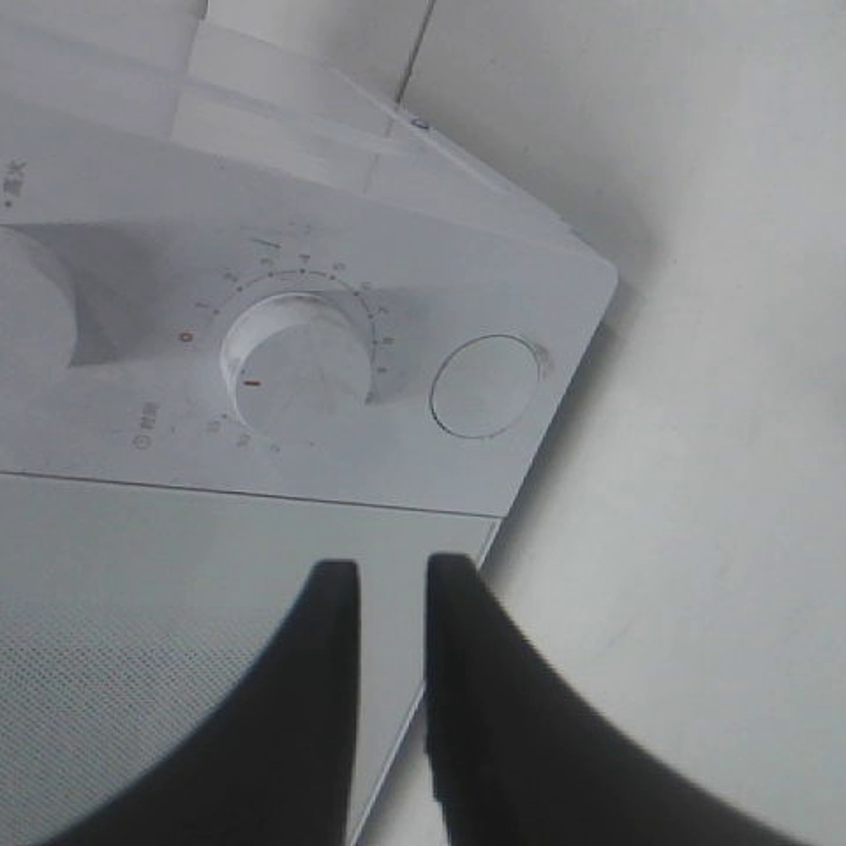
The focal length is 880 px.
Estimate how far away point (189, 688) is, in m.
0.29
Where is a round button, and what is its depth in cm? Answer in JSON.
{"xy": [483, 386], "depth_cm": 26.0}
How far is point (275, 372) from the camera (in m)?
0.22
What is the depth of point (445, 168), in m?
0.31
